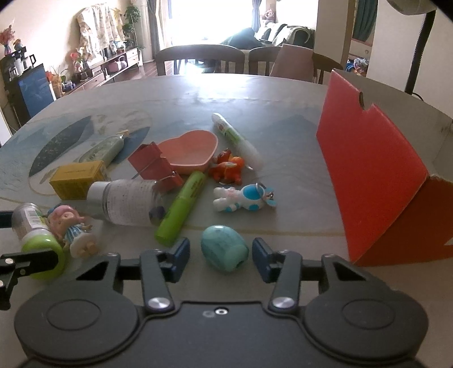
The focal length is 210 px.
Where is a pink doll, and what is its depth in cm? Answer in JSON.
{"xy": [66, 225], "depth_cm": 14.9}
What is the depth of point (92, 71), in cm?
228.5
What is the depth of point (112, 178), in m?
0.224
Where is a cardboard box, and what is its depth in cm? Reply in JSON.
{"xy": [390, 170], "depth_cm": 10.5}
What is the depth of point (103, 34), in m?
2.344
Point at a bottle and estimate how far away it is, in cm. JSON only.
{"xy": [129, 202], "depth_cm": 15.3}
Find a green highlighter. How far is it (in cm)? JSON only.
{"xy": [169, 229], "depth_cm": 16.2}
